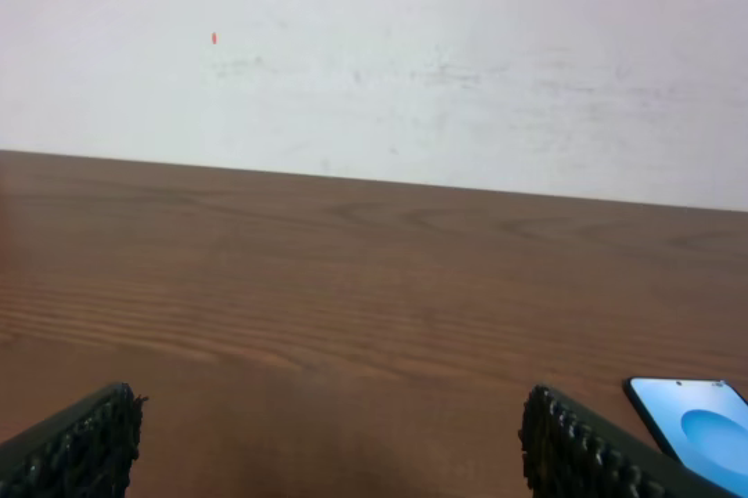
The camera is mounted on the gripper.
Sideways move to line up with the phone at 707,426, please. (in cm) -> right by 24.2
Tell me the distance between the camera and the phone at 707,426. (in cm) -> 28.9
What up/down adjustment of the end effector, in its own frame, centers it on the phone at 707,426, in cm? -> down by 15.9
